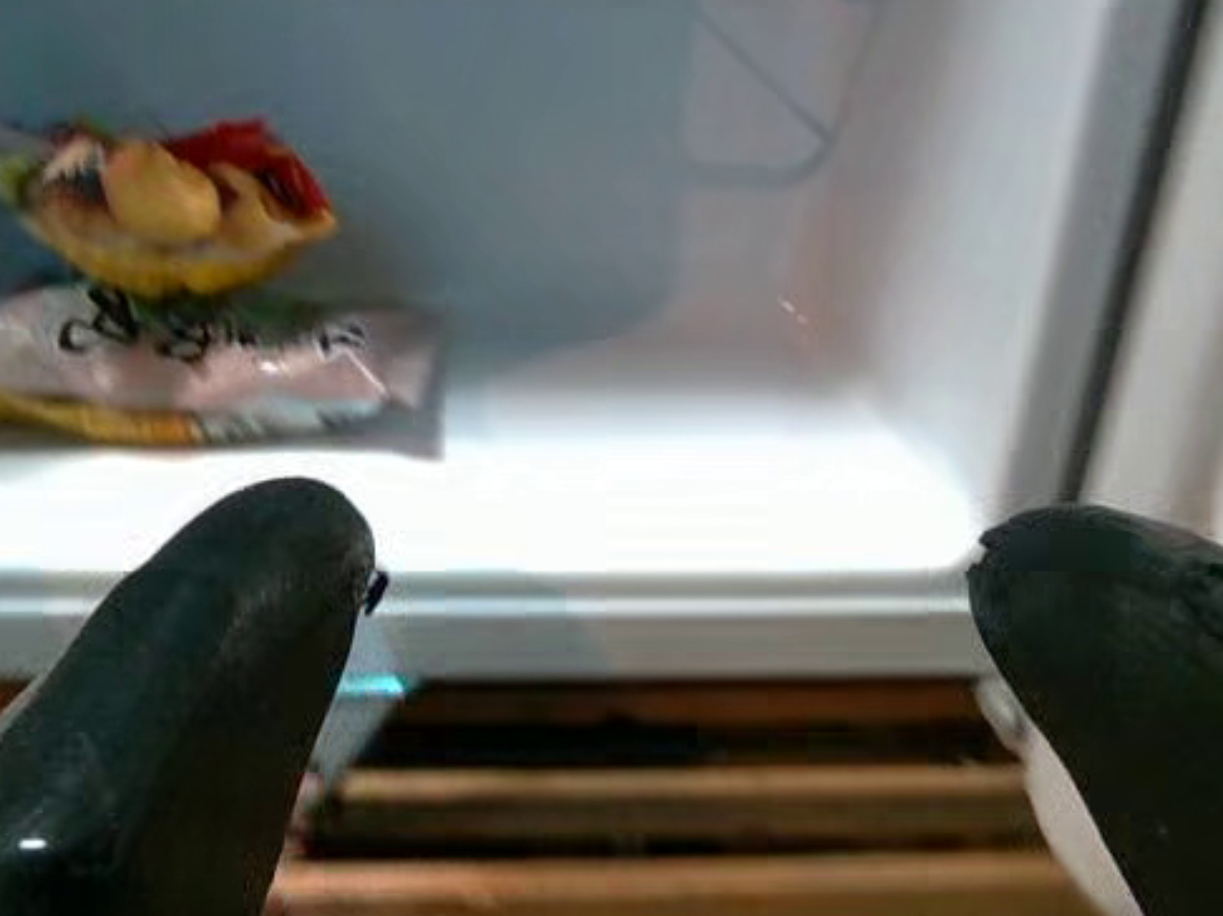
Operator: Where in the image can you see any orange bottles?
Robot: The camera can't see the orange bottles from here.
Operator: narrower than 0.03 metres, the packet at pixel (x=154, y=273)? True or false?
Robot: False
